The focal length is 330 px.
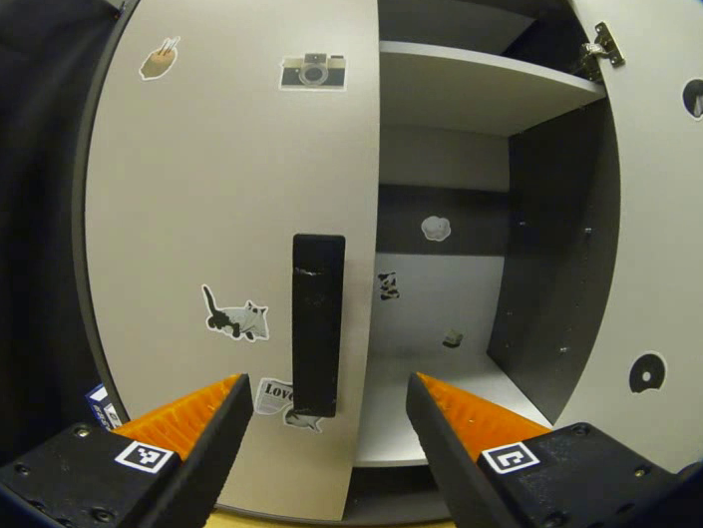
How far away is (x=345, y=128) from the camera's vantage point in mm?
191

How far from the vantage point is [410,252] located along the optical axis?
1.702 feet

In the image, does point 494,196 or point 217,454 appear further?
point 494,196

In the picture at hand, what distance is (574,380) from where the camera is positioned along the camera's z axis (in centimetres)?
28.3

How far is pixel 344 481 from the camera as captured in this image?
266 millimetres

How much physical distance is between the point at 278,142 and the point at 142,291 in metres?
0.175

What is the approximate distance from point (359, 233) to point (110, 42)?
330mm

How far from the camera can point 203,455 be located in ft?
0.251

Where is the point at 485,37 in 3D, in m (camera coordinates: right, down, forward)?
(0.224, -0.400, 0.352)

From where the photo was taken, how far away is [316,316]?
18.3 centimetres

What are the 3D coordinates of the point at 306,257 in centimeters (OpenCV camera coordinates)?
(-2.5, -0.4, 17.6)

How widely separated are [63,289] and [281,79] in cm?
78.0

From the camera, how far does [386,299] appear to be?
54.0cm

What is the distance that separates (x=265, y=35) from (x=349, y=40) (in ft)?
0.214

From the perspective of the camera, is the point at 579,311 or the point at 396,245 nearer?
the point at 579,311

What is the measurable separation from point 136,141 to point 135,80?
0.069 m

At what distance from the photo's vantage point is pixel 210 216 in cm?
20.7

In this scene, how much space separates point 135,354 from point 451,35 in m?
0.639

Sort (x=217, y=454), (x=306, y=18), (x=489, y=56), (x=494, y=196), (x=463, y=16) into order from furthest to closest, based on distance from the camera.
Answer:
(x=494, y=196)
(x=463, y=16)
(x=489, y=56)
(x=306, y=18)
(x=217, y=454)

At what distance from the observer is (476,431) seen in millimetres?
93

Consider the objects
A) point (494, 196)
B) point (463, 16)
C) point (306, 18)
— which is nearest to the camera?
point (306, 18)

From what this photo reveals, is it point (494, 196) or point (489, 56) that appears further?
point (494, 196)

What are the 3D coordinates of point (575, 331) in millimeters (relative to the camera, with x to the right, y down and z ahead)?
(264, 96, 301)
